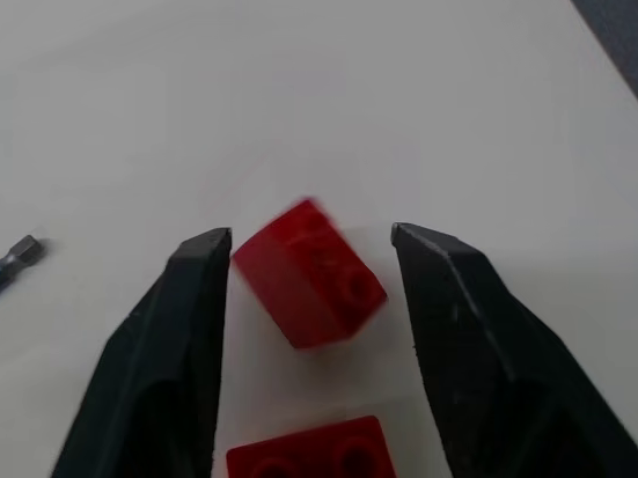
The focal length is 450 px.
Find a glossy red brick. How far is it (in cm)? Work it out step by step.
Location: (310, 271)
Endpoints: (269, 223), (352, 335)
Size in pixels = √((352 - 269)² + (335 - 223)²) = 139 px
Physical size ≈ 3.0 cm
Depth = focal length × physical size / size in pixels = 450 × 3.0 / 139 = 9.7 cm
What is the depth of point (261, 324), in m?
0.11
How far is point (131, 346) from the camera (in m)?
0.07
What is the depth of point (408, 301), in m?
0.10
